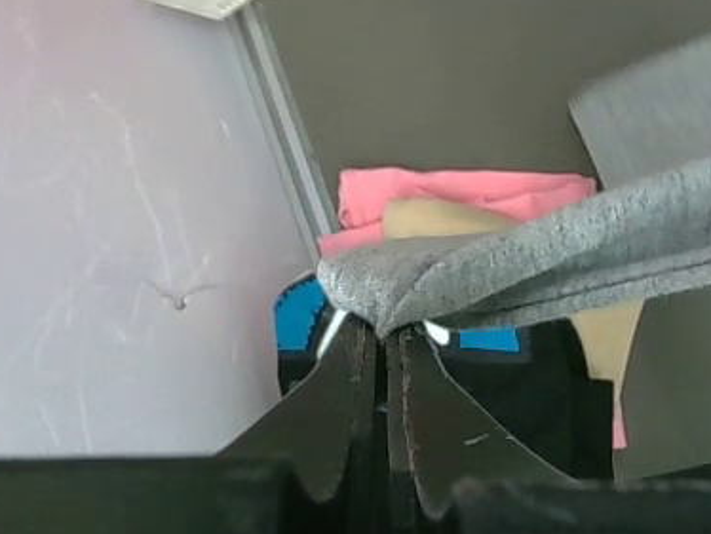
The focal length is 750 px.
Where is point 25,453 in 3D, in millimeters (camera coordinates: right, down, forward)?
(-176, 99, 403)

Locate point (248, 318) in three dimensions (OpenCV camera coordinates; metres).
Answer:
(-0.083, 0.039, 0.580)

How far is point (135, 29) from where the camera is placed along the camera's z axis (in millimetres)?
577

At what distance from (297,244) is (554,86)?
10.64 inches

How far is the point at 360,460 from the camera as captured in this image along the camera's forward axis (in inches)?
3.14

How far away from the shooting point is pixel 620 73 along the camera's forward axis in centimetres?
46.0

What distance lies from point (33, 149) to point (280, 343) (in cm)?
19.9

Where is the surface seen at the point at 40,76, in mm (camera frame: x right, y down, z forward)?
(-208, -126, 491)

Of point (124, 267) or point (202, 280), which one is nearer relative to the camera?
point (124, 267)

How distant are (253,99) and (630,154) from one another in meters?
0.35

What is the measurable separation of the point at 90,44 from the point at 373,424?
0.52 meters

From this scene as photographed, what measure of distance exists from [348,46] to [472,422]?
51.1 cm

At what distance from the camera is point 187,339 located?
524mm

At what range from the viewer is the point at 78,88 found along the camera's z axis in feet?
1.69

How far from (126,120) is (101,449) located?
0.775ft

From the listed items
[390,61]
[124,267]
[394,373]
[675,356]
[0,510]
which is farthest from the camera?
[390,61]

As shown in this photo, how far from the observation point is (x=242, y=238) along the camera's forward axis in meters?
0.60

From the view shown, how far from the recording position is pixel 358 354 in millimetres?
117

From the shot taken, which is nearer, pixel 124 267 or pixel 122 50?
pixel 124 267

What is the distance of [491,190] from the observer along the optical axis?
506 millimetres

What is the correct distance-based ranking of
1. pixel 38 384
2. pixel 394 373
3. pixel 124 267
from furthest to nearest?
pixel 124 267
pixel 38 384
pixel 394 373

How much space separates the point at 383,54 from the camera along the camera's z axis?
549 mm
